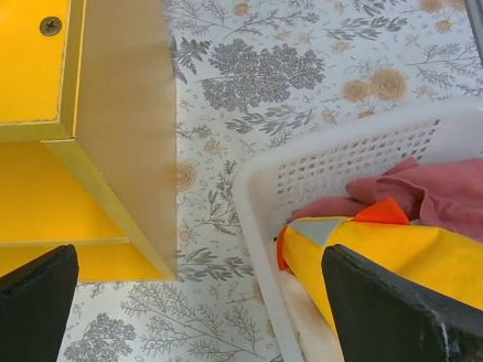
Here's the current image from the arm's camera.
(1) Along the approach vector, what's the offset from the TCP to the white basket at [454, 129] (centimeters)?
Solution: 23.8 cm
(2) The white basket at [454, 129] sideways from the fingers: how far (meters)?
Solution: right by 0.245 m
